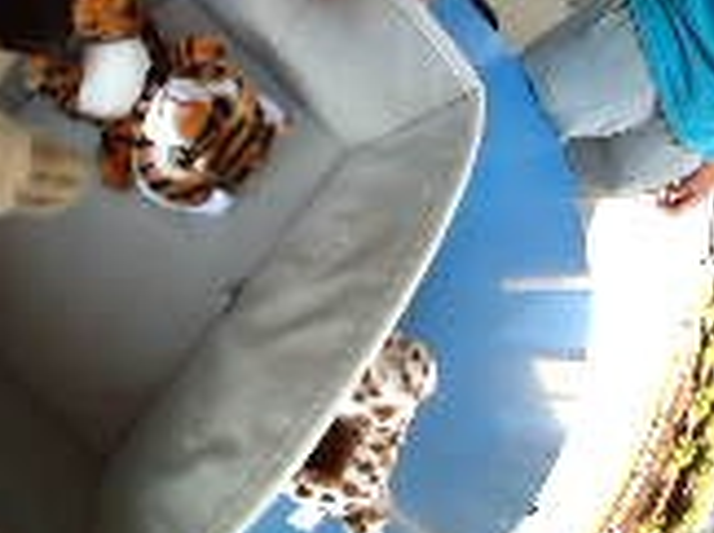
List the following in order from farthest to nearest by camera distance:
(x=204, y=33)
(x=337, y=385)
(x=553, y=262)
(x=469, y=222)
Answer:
1. (x=553, y=262)
2. (x=469, y=222)
3. (x=204, y=33)
4. (x=337, y=385)

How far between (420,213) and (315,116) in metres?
0.17

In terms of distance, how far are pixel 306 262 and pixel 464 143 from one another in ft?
0.37

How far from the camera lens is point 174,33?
0.20 m

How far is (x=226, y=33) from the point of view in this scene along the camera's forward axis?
22.2 centimetres

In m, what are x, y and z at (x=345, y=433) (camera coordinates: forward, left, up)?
(0.227, 0.006, -0.115)

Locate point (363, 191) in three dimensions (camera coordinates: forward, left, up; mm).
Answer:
(206, -4, 46)

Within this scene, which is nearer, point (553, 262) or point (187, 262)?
point (187, 262)

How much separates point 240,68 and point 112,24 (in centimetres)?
12.4

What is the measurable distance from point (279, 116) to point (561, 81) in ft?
1.55

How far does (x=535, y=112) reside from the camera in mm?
476

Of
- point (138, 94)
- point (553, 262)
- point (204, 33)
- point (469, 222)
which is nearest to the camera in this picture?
point (138, 94)

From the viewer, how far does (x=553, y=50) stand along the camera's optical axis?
0.41 metres

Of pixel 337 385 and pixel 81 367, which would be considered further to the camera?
pixel 81 367

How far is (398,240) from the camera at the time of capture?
0.486ft

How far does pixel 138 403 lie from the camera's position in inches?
8.29

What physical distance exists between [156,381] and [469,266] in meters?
0.32

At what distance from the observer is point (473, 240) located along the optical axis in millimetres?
381

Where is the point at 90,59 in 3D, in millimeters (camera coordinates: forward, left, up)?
(133, 163, 107)

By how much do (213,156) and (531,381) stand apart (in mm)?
479

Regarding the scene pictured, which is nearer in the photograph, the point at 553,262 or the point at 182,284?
the point at 182,284

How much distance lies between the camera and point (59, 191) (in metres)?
0.17

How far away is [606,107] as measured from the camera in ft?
1.35
